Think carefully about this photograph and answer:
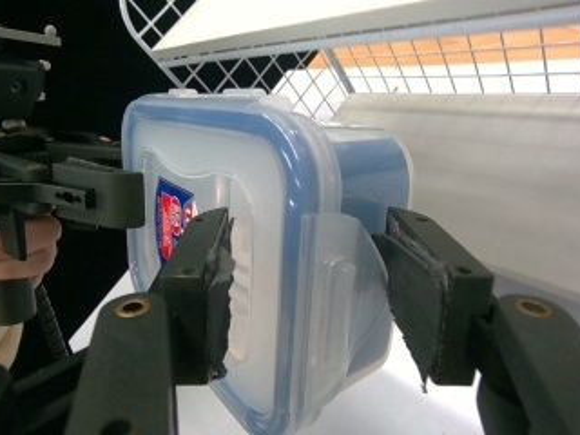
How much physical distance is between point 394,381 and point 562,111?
23.3 centimetres

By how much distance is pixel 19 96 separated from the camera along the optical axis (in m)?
0.214

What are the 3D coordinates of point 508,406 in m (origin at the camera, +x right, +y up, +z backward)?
(0.035, -0.030, -0.064)

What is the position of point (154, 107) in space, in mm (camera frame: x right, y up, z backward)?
(-54, 44, -155)

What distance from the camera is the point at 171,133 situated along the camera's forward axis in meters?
0.140

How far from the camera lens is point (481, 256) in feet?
0.883

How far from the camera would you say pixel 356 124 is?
1.389ft

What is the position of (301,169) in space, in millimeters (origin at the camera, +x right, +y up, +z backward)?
(2, 9, -77)

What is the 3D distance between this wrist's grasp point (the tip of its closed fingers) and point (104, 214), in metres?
0.094

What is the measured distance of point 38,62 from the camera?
0.736 ft

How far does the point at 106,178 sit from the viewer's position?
153 millimetres

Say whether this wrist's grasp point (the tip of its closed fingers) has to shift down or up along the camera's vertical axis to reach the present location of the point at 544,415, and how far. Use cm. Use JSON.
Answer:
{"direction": "down", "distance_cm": 1.8}

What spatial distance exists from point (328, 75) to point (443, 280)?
1.626 ft

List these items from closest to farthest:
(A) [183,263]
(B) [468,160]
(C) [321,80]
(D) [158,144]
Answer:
(A) [183,263]
(D) [158,144]
(B) [468,160]
(C) [321,80]

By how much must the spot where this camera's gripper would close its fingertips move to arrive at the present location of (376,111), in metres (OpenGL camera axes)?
(0.085, 0.118, -0.304)

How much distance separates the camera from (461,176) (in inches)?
12.35

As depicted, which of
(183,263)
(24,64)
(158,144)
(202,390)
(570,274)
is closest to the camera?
(183,263)

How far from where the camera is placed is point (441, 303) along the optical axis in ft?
0.236

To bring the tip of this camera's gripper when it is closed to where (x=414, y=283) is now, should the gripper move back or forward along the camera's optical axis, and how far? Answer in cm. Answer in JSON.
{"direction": "back", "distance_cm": 3.0}

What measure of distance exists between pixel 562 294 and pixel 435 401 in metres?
0.098

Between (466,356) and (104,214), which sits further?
(104,214)

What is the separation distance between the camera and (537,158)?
0.943 feet

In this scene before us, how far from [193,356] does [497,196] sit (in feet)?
0.913

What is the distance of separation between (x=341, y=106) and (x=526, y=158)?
0.711 ft

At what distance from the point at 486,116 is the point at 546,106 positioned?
4.2 centimetres

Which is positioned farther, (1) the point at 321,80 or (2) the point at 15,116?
(1) the point at 321,80
